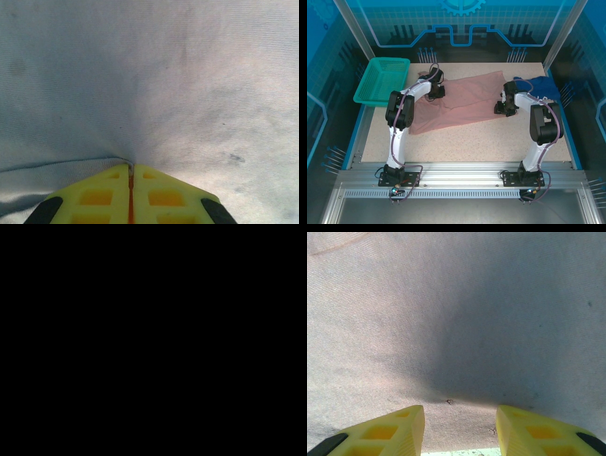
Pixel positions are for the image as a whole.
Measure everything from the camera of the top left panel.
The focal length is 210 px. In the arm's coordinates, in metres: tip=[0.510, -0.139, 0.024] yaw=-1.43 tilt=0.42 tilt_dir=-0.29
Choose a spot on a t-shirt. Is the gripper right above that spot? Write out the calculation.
T-shirt: at (129, 52)
Going straight down, the gripper lands at: (128, 168)
Error right in the picture ≈ 0.000 m
Error up in the picture ≈ 0.056 m
Picture right, in the arm's axes = (cos(yaw), sin(yaw)) = (cos(-1.43), sin(-1.43)) = (0.140, -0.990)
Picture up, in the arm's axes = (-sin(yaw), cos(yaw)) = (0.990, 0.140)
Move = error right × picture right + error up × picture up = 0.000 × (0.140, -0.990) + 0.056 × (0.990, 0.140) = (0.055, 0.008) m
Goal = tip + move = (0.510, -0.139) + (0.055, 0.008) = (0.565, -0.131) m
Distance to move = √(0.055² + 0.008²) = 0.056 m
Lined up (within 0.02 m)? 0.056 ≥ 0.02, so no
